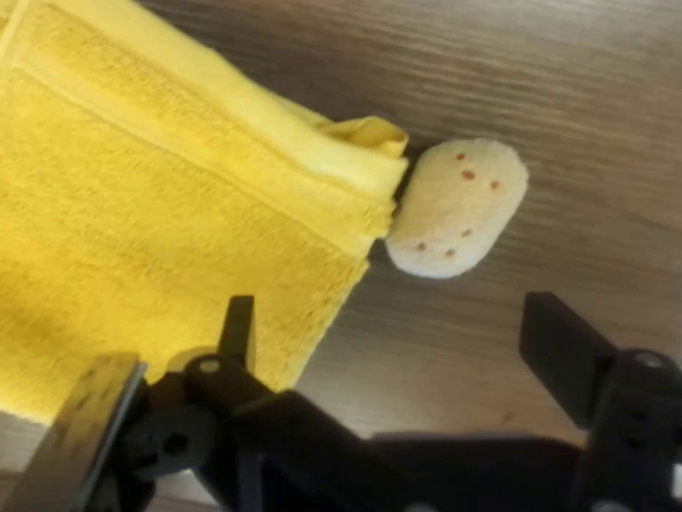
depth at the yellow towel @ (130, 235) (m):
0.21
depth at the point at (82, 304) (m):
0.21
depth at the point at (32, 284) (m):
0.21
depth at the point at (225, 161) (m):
0.20
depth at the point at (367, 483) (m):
0.08
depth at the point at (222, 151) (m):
0.20
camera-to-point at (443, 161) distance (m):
0.20
